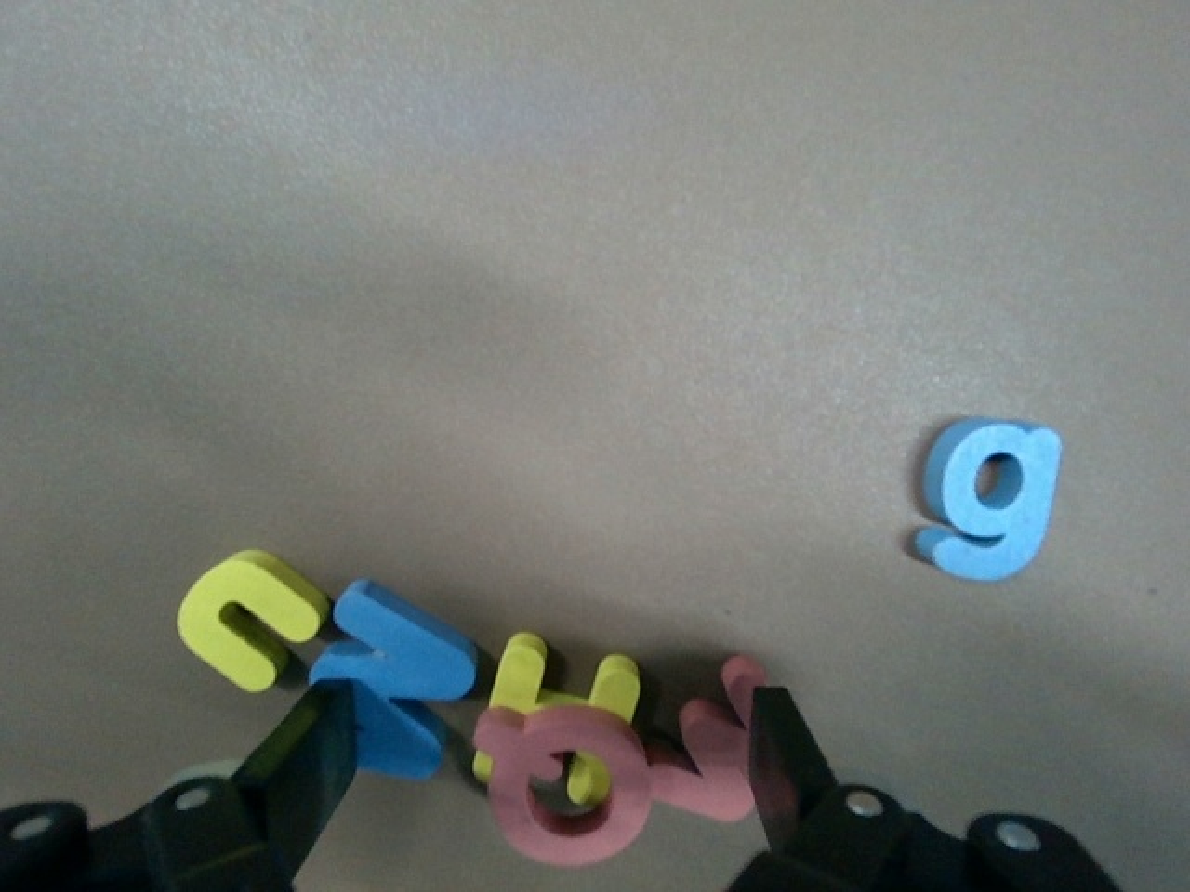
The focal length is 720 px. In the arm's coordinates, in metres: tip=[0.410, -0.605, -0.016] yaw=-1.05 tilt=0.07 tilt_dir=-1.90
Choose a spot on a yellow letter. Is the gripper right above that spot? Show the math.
Yellow letter: at (560, 705)
Spot straight below the gripper: (555, 726)
Error right in the picture ≈ 0.002 m
Error up in the picture ≈ 0.013 m
Picture right, in the arm's axes = (cos(yaw), sin(yaw)) = (cos(-1.05), sin(-1.05)) = (0.498, -0.867)
Picture up, in the arm's axes = (-sin(yaw), cos(yaw)) = (0.867, 0.498)
Move = error right × picture right + error up × picture up = 0.002 × (0.498, -0.867) + 0.013 × (0.867, 0.498) = (0.012, 0.005) m
Goal = tip + move = (0.410, -0.605) + (0.012, 0.005) = (0.422, -0.600) m
Distance to move = √(0.012² + 0.005²) = 0.013 m
Lined up (within 0.02 m)? 0.013 < 0.02, so yes
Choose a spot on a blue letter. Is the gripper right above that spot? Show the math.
Blue letter: at (395, 675)
Spot straight below the gripper: (555, 726)
Error right in the picture ≈ -0.031 m
Error up in the picture ≈ 0.020 m
Picture right, in the arm's axes = (cos(yaw), sin(yaw)) = (cos(-1.05), sin(-1.05)) = (0.498, -0.867)
Picture up, in the arm's axes = (-sin(yaw), cos(yaw)) = (0.867, 0.498)
Move = error right × picture right + error up × picture up = -0.031 × (0.498, -0.867) + 0.020 × (0.867, 0.498) = (0.002, 0.037) m
Goal = tip + move = (0.410, -0.605) + (0.002, 0.037) = (0.412, -0.568) m
Distance to move = √(0.002² + 0.037²) = 0.037 m
Lined up (within 0.02 m)? 0.037 ≥ 0.02, so no
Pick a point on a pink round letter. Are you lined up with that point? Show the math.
Pink round letter: at (568, 790)
Spot straight below the gripper: (555, 726)
Error right in the picture ≈ 0.003 m
Error up in the picture ≈ -0.009 m
Picture right, in the arm's axes = (cos(yaw), sin(yaw)) = (cos(-1.05), sin(-1.05)) = (0.498, -0.867)
Picture up, in the arm's axes = (-sin(yaw), cos(yaw)) = (0.867, 0.498)
Move = error right × picture right + error up × picture up = 0.003 × (0.498, -0.867) + (-0.009) × (0.867, 0.498) = (-0.006, -0.007) m
Goal = tip + move = (0.410, -0.605) + (-0.006, -0.007) = (0.404, -0.612) m
Distance to move = √((-0.006)² + (-0.007)²) = 0.009 m
Lined up (within 0.02 m)? 0.009 < 0.02, so yes
